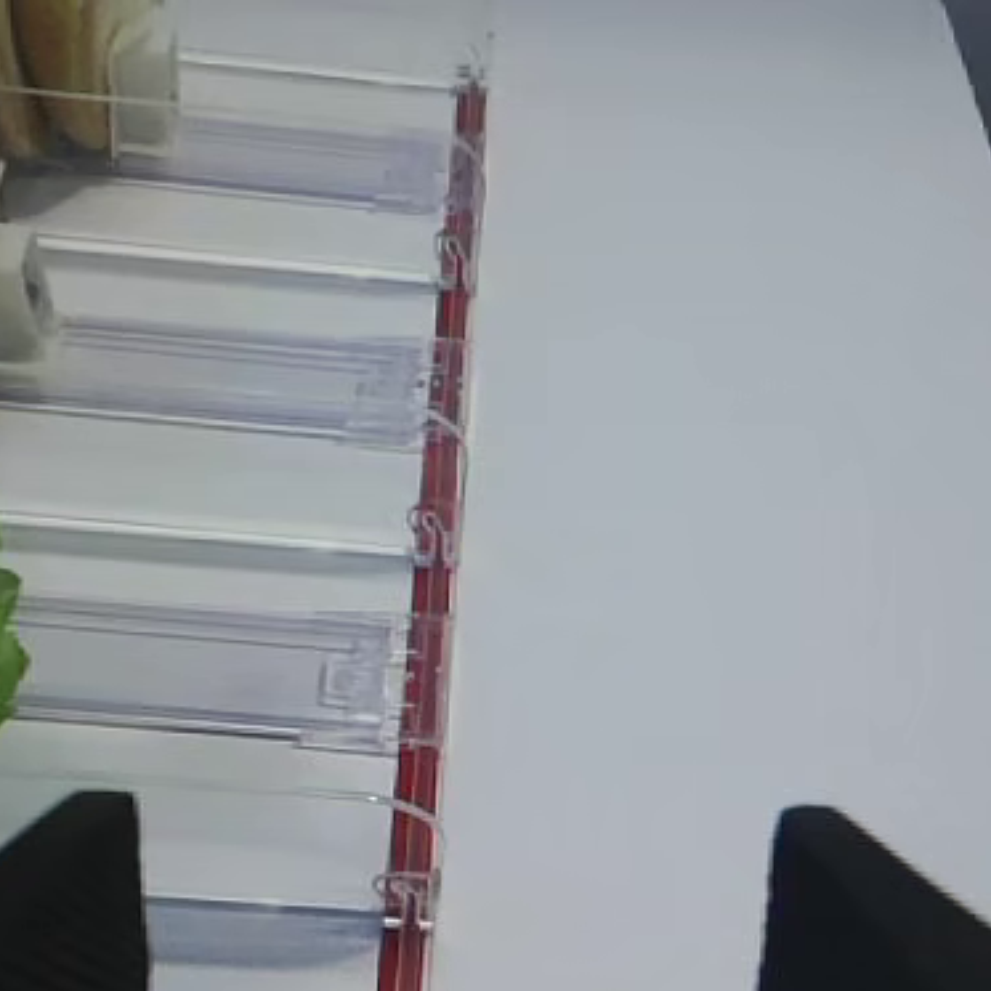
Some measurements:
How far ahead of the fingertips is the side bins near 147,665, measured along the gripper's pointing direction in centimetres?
20.0
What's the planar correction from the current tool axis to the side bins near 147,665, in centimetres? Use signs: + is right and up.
-8.2, -7.1
